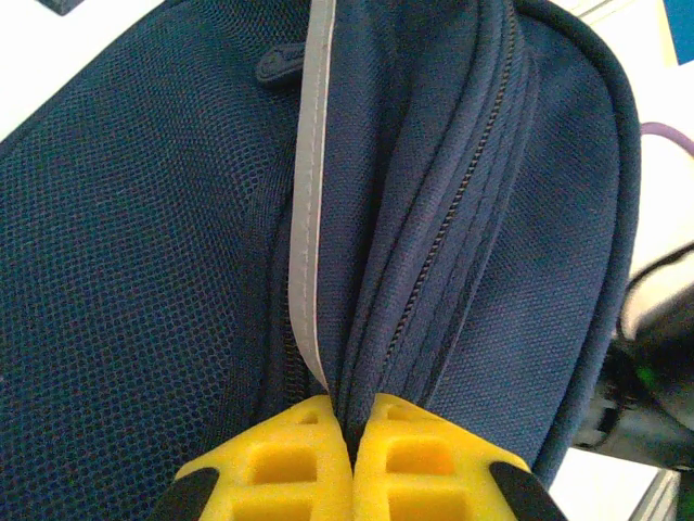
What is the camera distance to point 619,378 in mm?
181

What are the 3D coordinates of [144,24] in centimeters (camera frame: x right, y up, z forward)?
(-7.2, 8.3, 14.9)

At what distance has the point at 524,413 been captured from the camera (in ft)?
0.36

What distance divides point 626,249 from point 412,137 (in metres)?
0.07

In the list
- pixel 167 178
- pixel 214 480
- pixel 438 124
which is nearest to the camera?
pixel 214 480

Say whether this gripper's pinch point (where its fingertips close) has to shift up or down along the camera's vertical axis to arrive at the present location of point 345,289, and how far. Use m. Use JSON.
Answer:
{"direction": "up", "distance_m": 0.028}

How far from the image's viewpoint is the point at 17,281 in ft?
0.39

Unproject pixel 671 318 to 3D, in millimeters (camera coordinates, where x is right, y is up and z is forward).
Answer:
(121, -22, 157)

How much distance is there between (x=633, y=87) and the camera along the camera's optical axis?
62.5 centimetres

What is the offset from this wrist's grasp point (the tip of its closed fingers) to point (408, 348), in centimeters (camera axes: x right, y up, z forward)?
(1.2, 1.5, 0.2)

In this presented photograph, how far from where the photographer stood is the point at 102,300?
11.9 cm

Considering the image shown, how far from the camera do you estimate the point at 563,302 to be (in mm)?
114

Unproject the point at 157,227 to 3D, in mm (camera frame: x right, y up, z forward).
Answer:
(-57, 10, 128)

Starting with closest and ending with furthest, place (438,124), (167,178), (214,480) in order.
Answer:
(214,480) → (438,124) → (167,178)

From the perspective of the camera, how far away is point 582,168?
121 millimetres

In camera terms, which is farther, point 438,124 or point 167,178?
point 167,178

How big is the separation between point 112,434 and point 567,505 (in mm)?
554

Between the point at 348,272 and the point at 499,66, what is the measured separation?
0.06m

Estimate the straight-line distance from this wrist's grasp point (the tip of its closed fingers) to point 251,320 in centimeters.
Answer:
3.9

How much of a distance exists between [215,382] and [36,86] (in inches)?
8.56

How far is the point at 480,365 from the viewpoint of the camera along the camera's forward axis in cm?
10.7

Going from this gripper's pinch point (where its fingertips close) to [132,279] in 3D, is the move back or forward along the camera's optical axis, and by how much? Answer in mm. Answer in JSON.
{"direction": "forward", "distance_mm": 30}

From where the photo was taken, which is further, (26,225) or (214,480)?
(26,225)

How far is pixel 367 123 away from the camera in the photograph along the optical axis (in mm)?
103

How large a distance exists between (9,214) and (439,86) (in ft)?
0.42

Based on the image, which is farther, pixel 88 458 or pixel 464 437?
pixel 88 458

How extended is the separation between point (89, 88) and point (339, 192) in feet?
0.34
